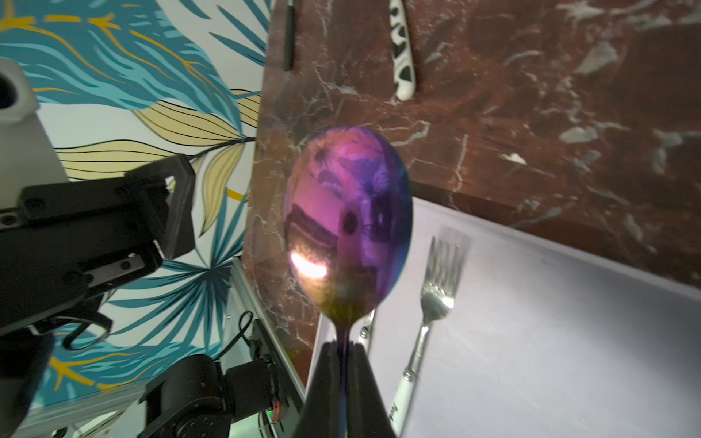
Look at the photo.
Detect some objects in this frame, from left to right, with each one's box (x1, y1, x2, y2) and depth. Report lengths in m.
1. black handle: [283, 5, 295, 71], 0.360 m
2. black and white handle: [356, 310, 375, 355], 0.215 m
3. white tray: [370, 198, 701, 438], 0.123 m
4. black and white handle: [388, 323, 430, 438], 0.181 m
5. silver fork: [389, 233, 467, 437], 0.164 m
6. black and white handle: [390, 0, 416, 101], 0.183 m

